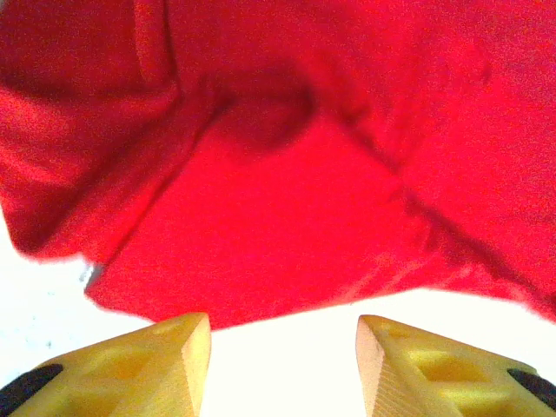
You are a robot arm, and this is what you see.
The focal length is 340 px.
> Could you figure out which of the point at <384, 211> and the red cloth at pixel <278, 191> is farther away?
point at <384, 211>
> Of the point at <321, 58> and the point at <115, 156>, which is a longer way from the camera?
point at <321, 58>
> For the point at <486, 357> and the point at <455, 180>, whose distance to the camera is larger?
point at <455, 180>
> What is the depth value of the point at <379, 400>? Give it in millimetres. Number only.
74
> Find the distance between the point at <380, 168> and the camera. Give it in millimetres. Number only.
178
